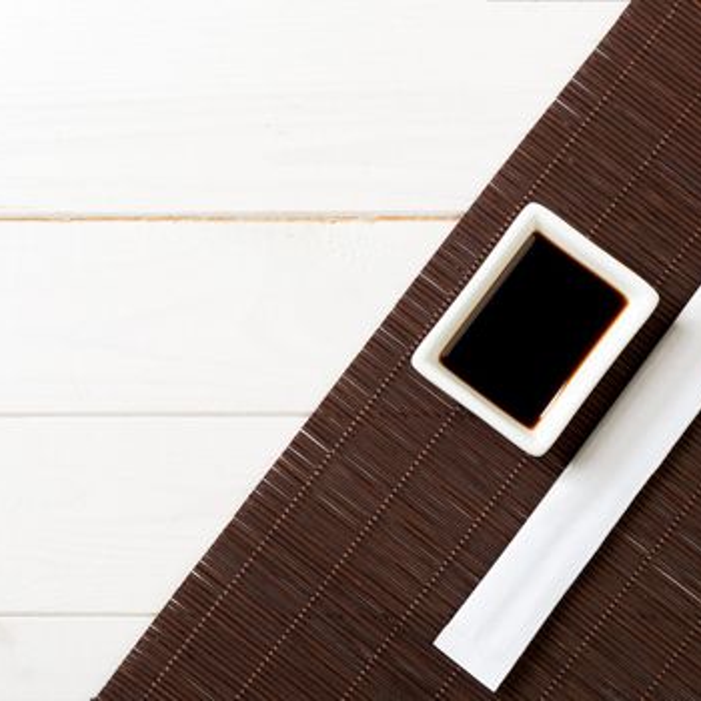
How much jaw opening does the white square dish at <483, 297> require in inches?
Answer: 2.1 in.
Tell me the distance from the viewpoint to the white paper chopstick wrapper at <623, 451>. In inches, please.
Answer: 24.5 in.
